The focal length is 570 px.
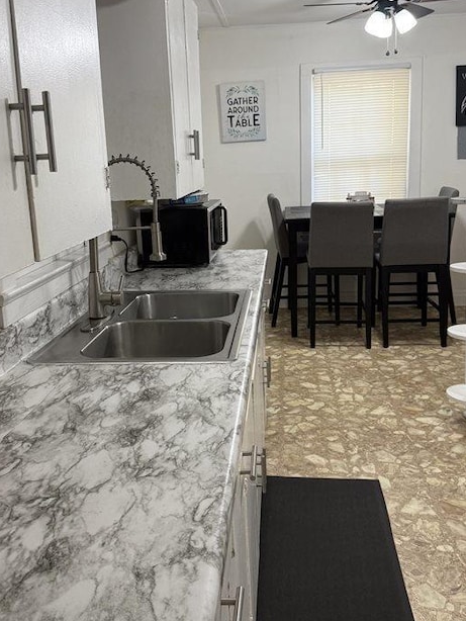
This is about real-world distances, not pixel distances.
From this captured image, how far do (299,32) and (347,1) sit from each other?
79 centimetres

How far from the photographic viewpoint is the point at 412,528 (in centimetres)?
224

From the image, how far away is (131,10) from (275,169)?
3.09m

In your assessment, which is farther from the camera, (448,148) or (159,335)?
(448,148)

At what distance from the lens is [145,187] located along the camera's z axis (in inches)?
83.4

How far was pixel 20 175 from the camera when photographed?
866 mm

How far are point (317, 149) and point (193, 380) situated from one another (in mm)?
4073

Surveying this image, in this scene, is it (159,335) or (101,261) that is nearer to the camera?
(159,335)

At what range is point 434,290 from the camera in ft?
16.8

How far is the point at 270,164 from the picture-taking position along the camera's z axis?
16.4 feet

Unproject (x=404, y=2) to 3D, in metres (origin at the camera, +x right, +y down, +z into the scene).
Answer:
(1.07, -1.91, 3.44)

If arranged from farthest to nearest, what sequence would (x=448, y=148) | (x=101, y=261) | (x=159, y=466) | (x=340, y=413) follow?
(x=448, y=148) > (x=340, y=413) > (x=101, y=261) > (x=159, y=466)

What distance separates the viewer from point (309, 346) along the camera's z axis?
4244 mm

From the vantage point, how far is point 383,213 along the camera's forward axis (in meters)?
4.04

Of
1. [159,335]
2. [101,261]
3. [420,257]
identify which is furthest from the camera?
[420,257]

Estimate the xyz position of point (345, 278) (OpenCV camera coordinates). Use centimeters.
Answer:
(99, -29, 510)

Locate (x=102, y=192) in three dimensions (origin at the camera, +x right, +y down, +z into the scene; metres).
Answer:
(-0.31, -0.28, 1.33)

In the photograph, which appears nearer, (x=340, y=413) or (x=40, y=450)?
(x=40, y=450)

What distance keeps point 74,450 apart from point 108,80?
154 cm

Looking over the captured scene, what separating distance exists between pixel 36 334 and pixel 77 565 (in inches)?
36.4

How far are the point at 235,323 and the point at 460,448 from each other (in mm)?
1607

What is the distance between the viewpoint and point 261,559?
212 cm

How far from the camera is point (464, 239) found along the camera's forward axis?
16.4 feet
